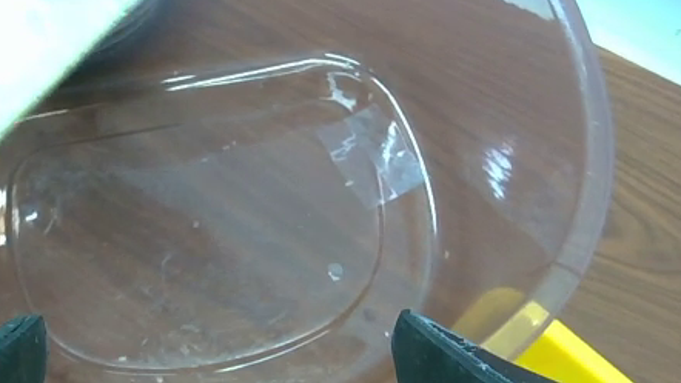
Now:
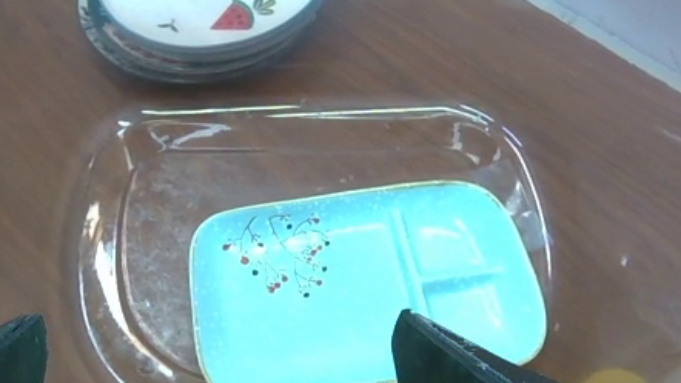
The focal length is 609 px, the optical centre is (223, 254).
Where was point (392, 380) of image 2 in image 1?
[301, 336]
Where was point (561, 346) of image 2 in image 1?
[453, 272]
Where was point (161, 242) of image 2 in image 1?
[54, 241]
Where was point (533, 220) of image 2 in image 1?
[409, 158]
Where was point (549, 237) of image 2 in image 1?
[427, 171]
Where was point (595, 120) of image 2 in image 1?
[456, 50]
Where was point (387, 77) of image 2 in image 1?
[254, 36]
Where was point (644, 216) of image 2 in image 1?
[511, 135]
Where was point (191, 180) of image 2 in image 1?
[75, 173]
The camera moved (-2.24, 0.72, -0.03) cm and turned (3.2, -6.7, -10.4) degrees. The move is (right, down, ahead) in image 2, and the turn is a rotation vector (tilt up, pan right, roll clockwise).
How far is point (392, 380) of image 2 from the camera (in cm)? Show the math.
In image 1: (301, 336)
Lens distortion: small
With the camera's turn undone = (301, 336) rotated by (-3.2, 6.7, 10.4) degrees = (356, 393)
Disparity in x = 356 - 392 = -36 px
Pixels from centre = 356 - 223 = 133 px
Depth = (focal length · move right - pixels from centre · move ahead) / disparity = (609 · (-2.24) - 133 · (-0.03)) / (-36) = (-1364.16 - (-3.99)) / (-36) = -1360.17 / (-36) = 37.8 cm
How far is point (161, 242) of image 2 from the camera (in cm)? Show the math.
In image 1: (54, 241)
Lens distortion: small
With the camera's turn undone = (54, 241) rotated by (-3.2, 6.7, 10.4) degrees = (130, 252)
Disparity in x = 130 - 161 = -31 px
Pixels from centre = 130 - 223 = -93 px
Depth = (focal length · move right - pixels from centre · move ahead) / disparity = (609 · (-2.24) - (-93) · (-0.03)) / (-31) = (-1364.16 - 2.79) / (-31) = -1366.95 / (-31) = 44.1 cm
